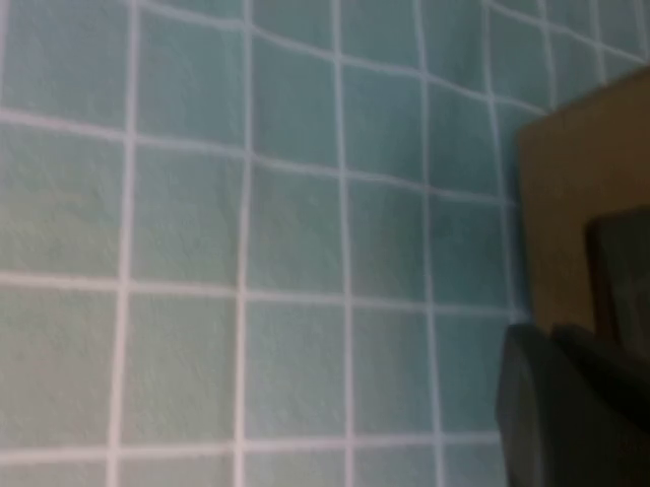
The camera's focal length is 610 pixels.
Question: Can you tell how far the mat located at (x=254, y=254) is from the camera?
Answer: 22.4 cm

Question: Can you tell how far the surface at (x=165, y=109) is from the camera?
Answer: 21.9 cm

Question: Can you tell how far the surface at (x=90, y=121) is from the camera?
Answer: 20.6 cm

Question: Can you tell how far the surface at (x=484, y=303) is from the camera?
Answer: 27.0 cm

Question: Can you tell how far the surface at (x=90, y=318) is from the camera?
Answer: 19.3 cm

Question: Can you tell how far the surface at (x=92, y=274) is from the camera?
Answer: 19.6 cm

